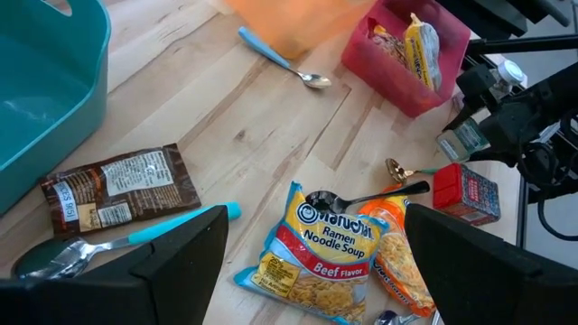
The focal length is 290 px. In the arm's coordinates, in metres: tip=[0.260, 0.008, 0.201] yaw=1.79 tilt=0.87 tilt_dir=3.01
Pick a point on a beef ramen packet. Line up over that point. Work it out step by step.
Beef ramen packet: pixel (310, 272)
Where the gripper would land: (222, 273)
Error right in the image ~ 0.075 m
Error up in the image ~ -0.001 m
Image right, in the arm's axes = (cos(yaw), sin(yaw)) = (cos(1.79), sin(1.79)) = (-0.217, 0.976)
Image up, in the arm's axes = (-sin(yaw), cos(yaw)) = (-0.976, -0.217)
Move = error right * image right + error up * image up = 0.075 * (-0.217, 0.976) + (-0.001) * (-0.976, -0.217) = (-0.015, 0.073) m
Goal = tip + move = (0.260, 0.008) + (-0.015, 0.073) = (0.245, 0.081) m
Length of the move = sqrt((-0.015)**2 + 0.073**2) = 0.075 m
Lined up before the move (within 0.02 m)? 0.075 >= 0.02, so no
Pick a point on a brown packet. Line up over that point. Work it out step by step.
Brown packet: pixel (121, 190)
Where the gripper would land: (222, 273)
Error right in the image ~ -0.104 m
Error up in the image ~ 0.068 m
Image right, in the arm's axes = (cos(yaw), sin(yaw)) = (cos(1.79), sin(1.79)) = (-0.217, 0.976)
Image up, in the arm's axes = (-sin(yaw), cos(yaw)) = (-0.976, -0.217)
Move = error right * image right + error up * image up = -0.104 * (-0.217, 0.976) + 0.068 * (-0.976, -0.217) = (-0.044, -0.116) m
Goal = tip + move = (0.260, 0.008) + (-0.044, -0.116) = (0.216, -0.108) m
Length of the move = sqrt((-0.044)**2 + (-0.116)**2) = 0.124 m
Lined up before the move (within 0.02 m)? 0.124 >= 0.02, so no
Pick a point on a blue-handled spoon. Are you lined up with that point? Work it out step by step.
Blue-handled spoon: pixel (316, 81)
Where the gripper would land: (222, 273)
Error right in the image ~ 0.111 m
Error up in the image ~ 0.273 m
Image right, in the arm's axes = (cos(yaw), sin(yaw)) = (cos(1.79), sin(1.79)) = (-0.217, 0.976)
Image up, in the arm's axes = (-sin(yaw), cos(yaw)) = (-0.976, -0.217)
Move = error right * image right + error up * image up = 0.111 * (-0.217, 0.976) + 0.273 * (-0.976, -0.217) = (-0.291, 0.049) m
Goal = tip + move = (0.260, 0.008) + (-0.291, 0.049) = (-0.031, 0.057) m
Length of the move = sqrt((-0.291)**2 + 0.049**2) = 0.295 m
Lined up (within 0.02 m)? 0.295 >= 0.02, so no
